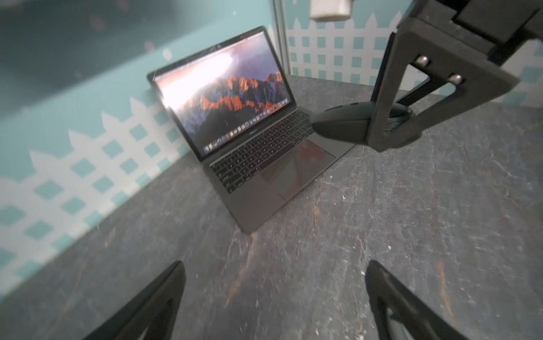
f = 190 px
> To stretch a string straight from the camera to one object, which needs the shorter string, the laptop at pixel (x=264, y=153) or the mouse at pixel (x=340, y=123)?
The mouse
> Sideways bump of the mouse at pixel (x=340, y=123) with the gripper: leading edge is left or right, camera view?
Right
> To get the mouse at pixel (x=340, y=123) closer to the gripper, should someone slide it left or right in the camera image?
Left
